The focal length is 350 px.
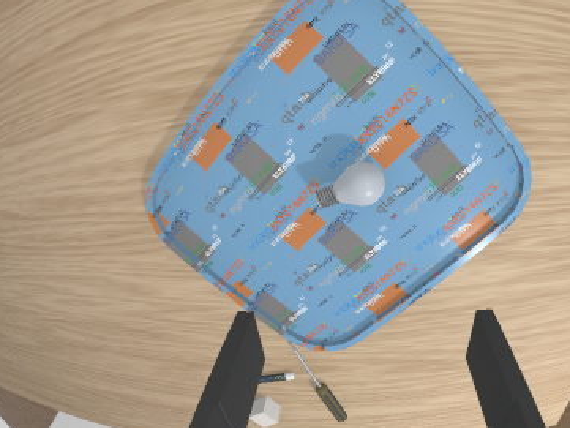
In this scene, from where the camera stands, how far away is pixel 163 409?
496mm

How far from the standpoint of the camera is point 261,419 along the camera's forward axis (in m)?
0.41

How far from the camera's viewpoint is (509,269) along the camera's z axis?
0.950 feet

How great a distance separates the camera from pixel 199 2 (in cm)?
25.1

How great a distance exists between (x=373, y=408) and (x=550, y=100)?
418 mm

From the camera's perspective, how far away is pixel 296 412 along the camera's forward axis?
0.43m

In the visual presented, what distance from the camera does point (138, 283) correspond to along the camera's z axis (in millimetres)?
382

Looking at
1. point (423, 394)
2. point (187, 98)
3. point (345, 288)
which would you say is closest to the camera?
point (187, 98)

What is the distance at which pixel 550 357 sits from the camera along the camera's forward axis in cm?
32.6

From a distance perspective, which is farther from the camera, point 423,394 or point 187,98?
point 423,394

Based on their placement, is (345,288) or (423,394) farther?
(423,394)

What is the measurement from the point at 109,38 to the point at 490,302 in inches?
18.04

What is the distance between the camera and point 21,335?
0.52 metres

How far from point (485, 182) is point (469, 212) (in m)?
0.03

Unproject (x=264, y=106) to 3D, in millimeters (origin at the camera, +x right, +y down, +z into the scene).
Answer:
(-19, -85, 273)

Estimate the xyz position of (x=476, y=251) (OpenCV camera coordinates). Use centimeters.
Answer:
(16.9, 3.4, 27.8)

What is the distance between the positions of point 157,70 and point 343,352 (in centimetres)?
34.3
